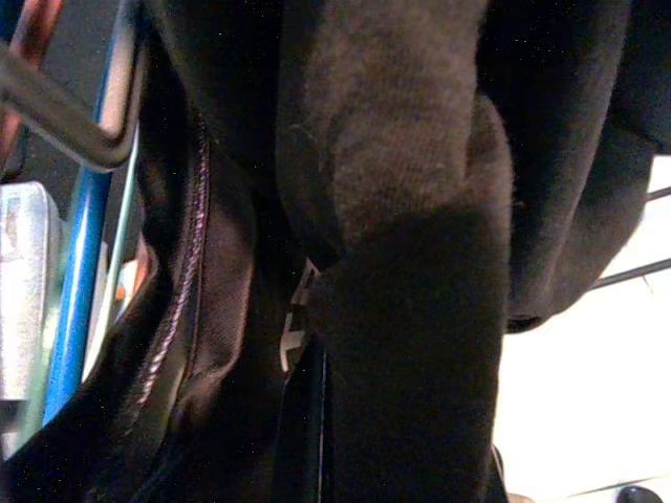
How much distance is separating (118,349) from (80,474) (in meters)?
0.02

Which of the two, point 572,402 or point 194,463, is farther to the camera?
point 572,402

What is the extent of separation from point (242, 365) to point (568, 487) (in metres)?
0.75

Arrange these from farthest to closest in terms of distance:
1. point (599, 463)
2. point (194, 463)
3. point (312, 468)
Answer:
point (599, 463), point (194, 463), point (312, 468)

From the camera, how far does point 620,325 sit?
2.347 ft

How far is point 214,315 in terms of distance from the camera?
95 mm

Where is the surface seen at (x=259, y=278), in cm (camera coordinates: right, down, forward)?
(-2.0, 0.7, 10.9)

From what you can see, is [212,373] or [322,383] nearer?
[322,383]

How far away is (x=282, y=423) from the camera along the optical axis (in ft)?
0.23

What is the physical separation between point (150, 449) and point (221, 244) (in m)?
0.04

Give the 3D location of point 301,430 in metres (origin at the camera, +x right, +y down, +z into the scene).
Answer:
(-0.006, 0.028, 0.066)

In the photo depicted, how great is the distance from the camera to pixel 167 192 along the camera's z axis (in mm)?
95

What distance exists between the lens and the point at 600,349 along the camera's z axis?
70.9 centimetres

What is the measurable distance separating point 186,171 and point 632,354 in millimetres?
815

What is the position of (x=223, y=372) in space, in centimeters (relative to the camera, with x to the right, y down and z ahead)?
(-2.6, 2.7, 9.4)

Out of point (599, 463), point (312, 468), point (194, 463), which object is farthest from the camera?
point (599, 463)

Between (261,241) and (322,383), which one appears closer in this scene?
(322,383)

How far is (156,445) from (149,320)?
0.02 meters

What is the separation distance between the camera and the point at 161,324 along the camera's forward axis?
0.285 feet

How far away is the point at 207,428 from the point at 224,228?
0.04 meters

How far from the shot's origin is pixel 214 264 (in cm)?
9.5

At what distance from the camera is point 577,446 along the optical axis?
669 millimetres

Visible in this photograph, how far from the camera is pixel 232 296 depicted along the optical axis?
0.322ft
